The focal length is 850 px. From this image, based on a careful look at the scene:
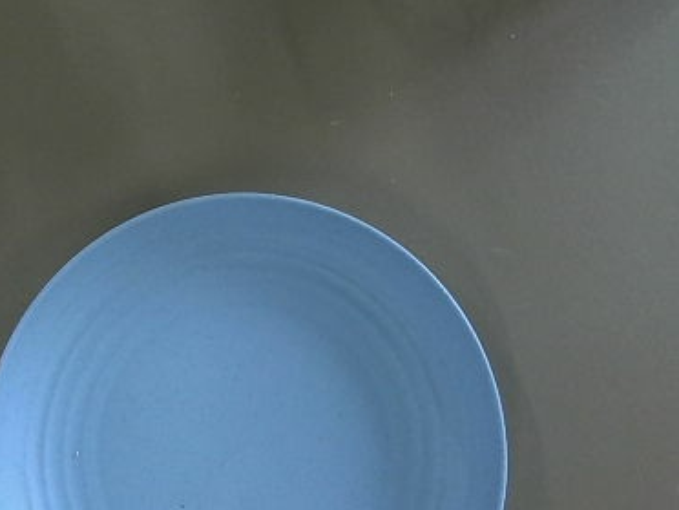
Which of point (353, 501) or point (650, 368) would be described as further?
point (650, 368)

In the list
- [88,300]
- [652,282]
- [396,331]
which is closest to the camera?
[88,300]

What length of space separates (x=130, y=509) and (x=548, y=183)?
25.2cm

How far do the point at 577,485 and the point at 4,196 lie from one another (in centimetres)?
30.1

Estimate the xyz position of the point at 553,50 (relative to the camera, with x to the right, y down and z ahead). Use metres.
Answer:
(0.107, -0.102, 0.441)

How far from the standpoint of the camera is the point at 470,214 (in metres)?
0.42

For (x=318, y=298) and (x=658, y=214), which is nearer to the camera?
(x=318, y=298)

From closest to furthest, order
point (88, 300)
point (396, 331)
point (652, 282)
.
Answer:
point (88, 300) → point (396, 331) → point (652, 282)

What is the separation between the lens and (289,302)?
397 mm

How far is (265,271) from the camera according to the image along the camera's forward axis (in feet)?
1.30

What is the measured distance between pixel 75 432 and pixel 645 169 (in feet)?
0.99

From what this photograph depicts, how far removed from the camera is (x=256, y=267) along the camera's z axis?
1.298 ft

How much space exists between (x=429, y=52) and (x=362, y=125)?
0.05 meters

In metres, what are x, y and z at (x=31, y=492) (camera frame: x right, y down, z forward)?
(-0.134, 0.104, 0.358)

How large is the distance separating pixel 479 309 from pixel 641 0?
0.18 meters

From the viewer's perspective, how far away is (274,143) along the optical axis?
41.4cm

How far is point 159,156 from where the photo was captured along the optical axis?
0.41m

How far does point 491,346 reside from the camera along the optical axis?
411 millimetres

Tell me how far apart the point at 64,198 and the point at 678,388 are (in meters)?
0.30

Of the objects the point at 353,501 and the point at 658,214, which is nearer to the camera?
the point at 353,501

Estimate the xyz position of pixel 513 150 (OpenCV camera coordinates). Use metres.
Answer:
(0.085, -0.051, 0.429)

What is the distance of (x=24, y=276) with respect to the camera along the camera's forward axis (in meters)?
0.39

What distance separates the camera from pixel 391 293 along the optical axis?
0.40m
